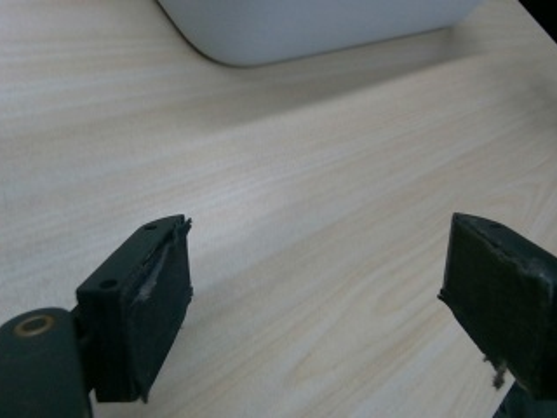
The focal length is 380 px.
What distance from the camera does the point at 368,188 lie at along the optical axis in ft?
0.653

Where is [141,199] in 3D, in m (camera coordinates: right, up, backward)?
(-0.051, 0.004, -0.142)

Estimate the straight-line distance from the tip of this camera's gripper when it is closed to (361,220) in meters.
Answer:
0.078

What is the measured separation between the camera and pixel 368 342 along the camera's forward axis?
0.509 ft

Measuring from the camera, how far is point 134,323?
0.225 ft

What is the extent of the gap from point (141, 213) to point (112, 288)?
78 millimetres

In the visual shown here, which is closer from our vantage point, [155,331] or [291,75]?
[155,331]

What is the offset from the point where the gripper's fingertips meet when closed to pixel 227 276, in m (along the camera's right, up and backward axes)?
(-0.032, -0.018, -0.029)

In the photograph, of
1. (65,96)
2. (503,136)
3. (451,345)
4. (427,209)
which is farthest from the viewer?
(503,136)

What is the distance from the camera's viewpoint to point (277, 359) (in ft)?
0.445

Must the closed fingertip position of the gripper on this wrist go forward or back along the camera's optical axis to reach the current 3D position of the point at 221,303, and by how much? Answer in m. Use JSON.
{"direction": "forward", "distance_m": 0.024}

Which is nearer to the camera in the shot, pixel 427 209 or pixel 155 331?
pixel 155 331

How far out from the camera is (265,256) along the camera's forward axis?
15.4 centimetres

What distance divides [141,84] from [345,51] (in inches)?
5.75

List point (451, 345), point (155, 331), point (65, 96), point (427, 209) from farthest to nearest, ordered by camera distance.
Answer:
point (427, 209), point (451, 345), point (65, 96), point (155, 331)

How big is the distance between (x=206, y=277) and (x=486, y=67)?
13.85 inches

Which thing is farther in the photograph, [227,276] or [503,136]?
[503,136]

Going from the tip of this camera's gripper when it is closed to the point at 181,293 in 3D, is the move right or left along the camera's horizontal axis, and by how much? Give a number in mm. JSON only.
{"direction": "left", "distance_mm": 37}

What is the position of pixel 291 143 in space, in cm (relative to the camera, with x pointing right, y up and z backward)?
(0.7, 3.3, -19.0)

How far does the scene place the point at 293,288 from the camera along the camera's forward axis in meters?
0.152

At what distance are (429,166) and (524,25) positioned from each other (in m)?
0.397

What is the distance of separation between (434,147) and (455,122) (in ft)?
0.149

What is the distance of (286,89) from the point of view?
0.681 ft

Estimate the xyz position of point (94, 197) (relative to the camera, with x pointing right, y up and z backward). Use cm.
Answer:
(-6.5, 0.4, -13.5)

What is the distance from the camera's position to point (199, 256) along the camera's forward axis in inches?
5.57

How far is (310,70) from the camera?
22.6 centimetres

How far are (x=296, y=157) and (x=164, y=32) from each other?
3.55 inches
